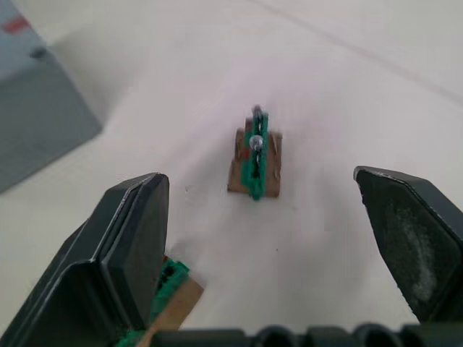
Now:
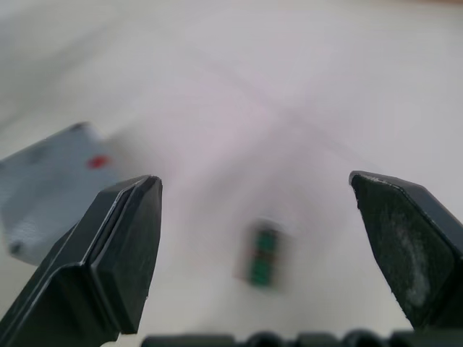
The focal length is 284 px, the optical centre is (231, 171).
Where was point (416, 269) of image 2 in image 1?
on the gripper
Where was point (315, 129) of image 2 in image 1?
[279, 23]
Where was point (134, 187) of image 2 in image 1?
on the gripper
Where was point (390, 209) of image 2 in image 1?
on the gripper
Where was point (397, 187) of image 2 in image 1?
on the gripper
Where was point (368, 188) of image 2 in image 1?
on the gripper
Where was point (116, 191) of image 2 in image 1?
on the gripper
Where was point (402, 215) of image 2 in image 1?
on the gripper
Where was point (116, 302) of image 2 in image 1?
on the gripper
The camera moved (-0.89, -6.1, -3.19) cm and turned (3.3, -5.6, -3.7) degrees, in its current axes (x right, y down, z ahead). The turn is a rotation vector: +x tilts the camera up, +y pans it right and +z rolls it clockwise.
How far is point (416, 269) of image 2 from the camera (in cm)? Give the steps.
Match in image 1: it moves with the camera, so can't triangulate
Estimated depth ~ 6.6 cm
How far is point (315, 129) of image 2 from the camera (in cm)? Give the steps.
Match in image 1: (279, 23)
Lens distortion: small
With the camera's turn undone = (279, 23) rotated by (-3.3, 5.6, 3.7) degrees = (315, 44)
Parallax in y = 44 - 129 = -85 px
Pixels from centre = 44 - 171 = -127 px
Depth = (focal length * move down - pixels from centre * move ahead) / parallax = (284 * (-6.1) - (-127) * (-3.19)) / (-85) = (-1732.4 - 405.13) / (-85) = -2137.53 / (-85) = 25.1 cm
